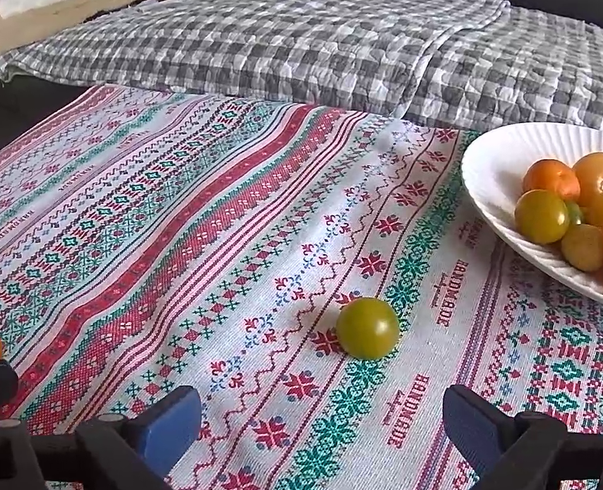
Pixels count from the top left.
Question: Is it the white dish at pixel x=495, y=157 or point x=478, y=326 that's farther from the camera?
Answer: My answer is the white dish at pixel x=495, y=157.

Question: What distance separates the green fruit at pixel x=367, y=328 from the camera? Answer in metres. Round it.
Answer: Estimated at 0.20 metres.

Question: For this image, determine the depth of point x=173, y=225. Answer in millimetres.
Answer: Somewhere near 292 millimetres.

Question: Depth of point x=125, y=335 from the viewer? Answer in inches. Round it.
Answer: About 9 inches.

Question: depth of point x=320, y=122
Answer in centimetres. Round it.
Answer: I'd estimate 39 centimetres.

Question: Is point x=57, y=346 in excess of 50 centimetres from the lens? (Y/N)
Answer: N

